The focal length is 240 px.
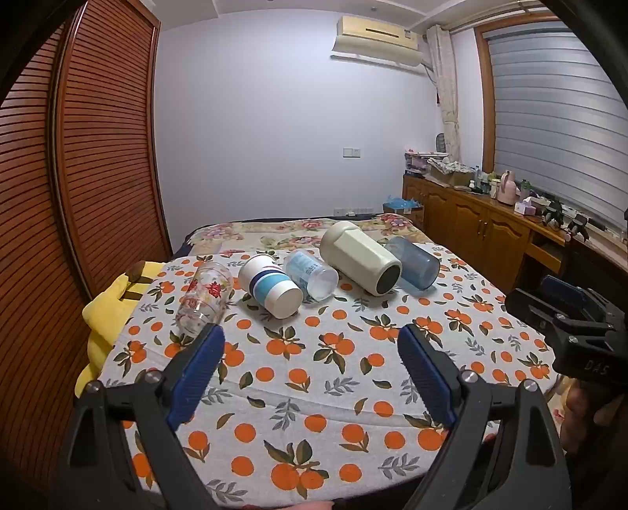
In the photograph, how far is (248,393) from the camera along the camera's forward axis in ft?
0.726

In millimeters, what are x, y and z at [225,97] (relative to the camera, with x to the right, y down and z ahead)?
(-774, -1461, 1689)

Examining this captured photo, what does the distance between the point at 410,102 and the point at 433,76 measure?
20.10 inches

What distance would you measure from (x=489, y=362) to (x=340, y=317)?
0.228 meters

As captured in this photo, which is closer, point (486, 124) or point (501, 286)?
point (501, 286)

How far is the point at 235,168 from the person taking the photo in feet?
6.653

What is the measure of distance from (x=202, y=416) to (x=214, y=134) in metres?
2.235

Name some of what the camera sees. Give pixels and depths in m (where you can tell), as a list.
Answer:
- orange-print cloth (314, 373): 0.250 m
- yellow cloth (106, 310)
- clear plastic cup (312, 277)
- large cream cup (359, 257): 0.376 m
- slatted wardrobe (98, 157)
- blue translucent cup (412, 263): 0.389 m

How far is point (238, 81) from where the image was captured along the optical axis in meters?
1.640

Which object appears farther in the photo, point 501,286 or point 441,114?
point 441,114

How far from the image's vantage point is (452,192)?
161.0cm

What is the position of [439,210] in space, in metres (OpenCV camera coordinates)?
(1.075, -0.429, 1.814)

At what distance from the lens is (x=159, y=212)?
1.133 metres

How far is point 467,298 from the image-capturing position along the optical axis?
1.202 feet

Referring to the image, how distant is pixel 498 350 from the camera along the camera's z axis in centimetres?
25.0

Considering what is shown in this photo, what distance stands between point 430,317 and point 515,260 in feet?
4.288

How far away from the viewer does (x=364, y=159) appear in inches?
86.38

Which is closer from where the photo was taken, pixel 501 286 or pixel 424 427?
pixel 424 427
